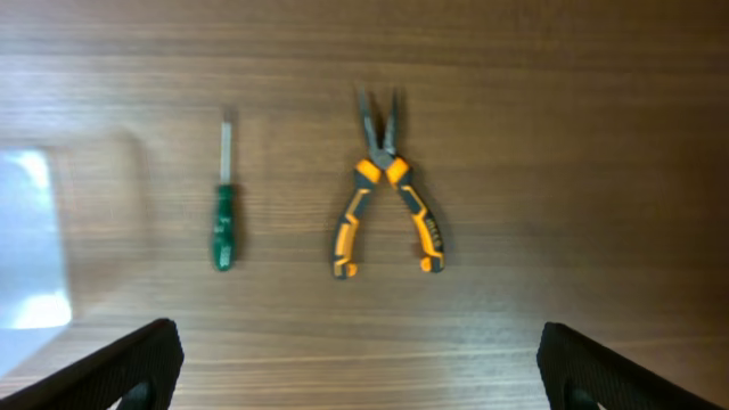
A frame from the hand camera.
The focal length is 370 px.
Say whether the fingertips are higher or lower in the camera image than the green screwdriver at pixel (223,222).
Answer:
Lower.
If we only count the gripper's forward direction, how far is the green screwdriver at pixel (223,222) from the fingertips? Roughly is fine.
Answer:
Around 198 mm.
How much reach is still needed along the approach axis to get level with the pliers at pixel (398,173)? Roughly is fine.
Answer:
Around 209 mm.
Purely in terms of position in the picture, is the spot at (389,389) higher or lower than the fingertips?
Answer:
Lower.
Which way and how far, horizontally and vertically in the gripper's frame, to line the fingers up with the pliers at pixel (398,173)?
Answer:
Right: 28 mm and down: 31 mm.
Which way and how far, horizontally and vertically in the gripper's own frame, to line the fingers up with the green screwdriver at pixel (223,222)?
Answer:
Left: 115 mm and down: 70 mm.
